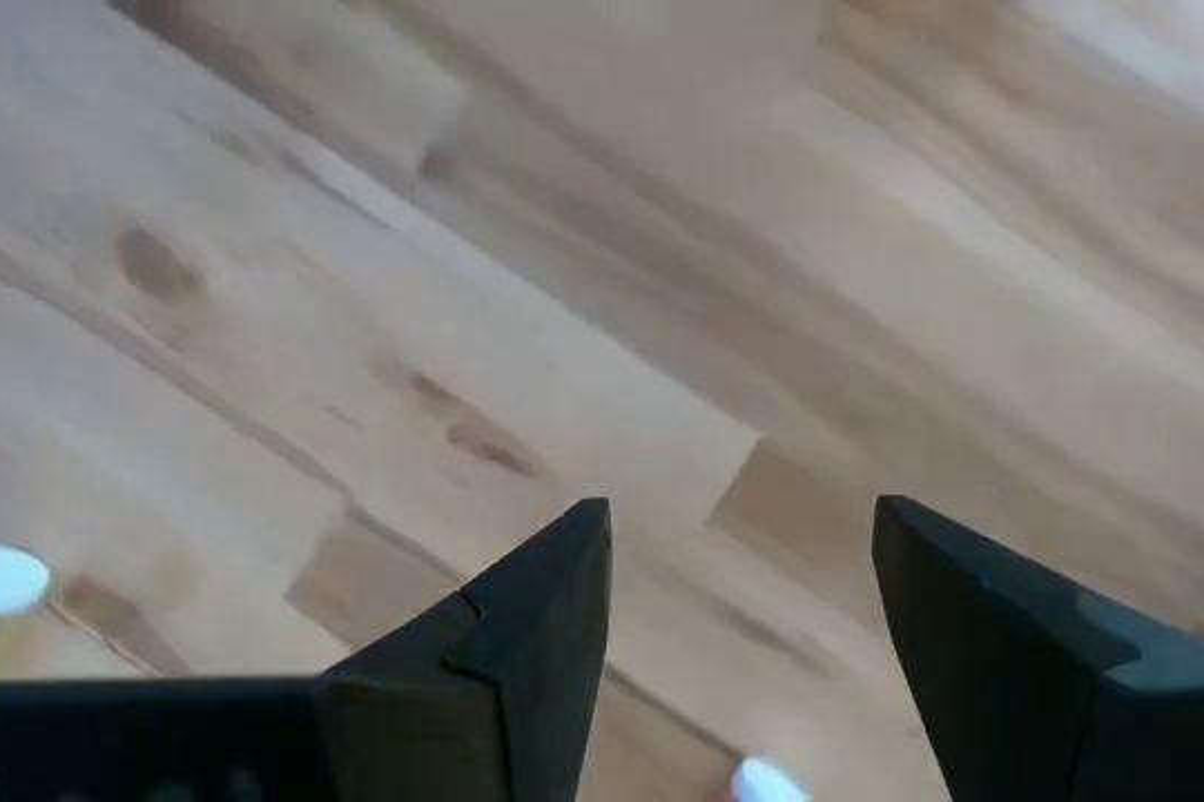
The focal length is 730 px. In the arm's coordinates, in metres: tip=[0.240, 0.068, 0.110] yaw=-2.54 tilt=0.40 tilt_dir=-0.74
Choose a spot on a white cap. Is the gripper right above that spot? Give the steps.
White cap: at (5, 578)
Going straight down, the gripper lands at: (756, 469)
Error right in the picture: about -0.248 m
Error up in the picture: about -0.036 m
Picture right, in the arm's axes = (cos(yaw), sin(yaw)) = (cos(-2.54), sin(-2.54)) = (-0.824, -0.566)
Picture up, in the arm's axes = (-sin(yaw), cos(yaw)) = (0.566, -0.824)
Move = error right * picture right + error up * picture up = -0.248 * (-0.824, -0.566) + (-0.036) * (0.566, -0.824) = (0.184, 0.170) m
New position = tip + move = (0.240, 0.068) + (0.184, 0.170) = (0.424, 0.238) m
Length of the move = sqrt(0.184^2 + 0.170^2) = 0.251 m
Lined up (within 0.02 m)? 0.251 >= 0.02, so no
